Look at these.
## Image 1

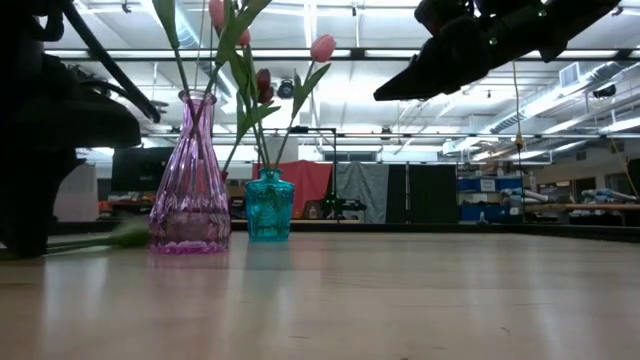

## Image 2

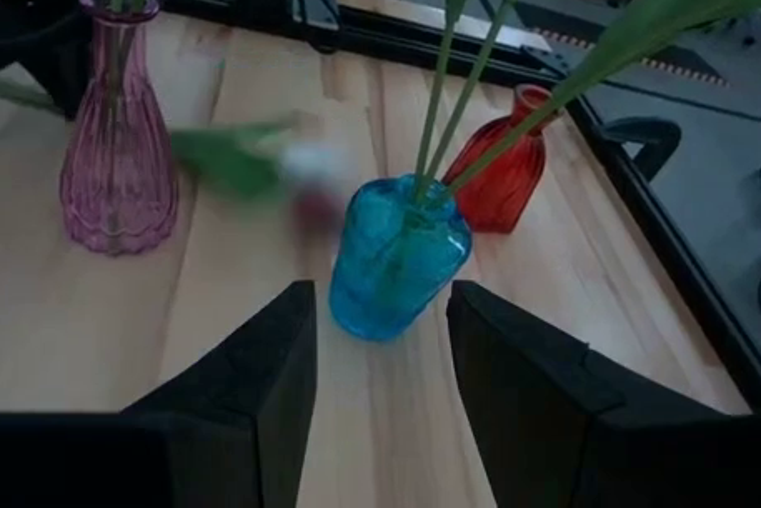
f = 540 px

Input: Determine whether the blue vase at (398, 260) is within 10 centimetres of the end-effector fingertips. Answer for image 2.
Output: no
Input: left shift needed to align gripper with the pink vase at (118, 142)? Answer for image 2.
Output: yes
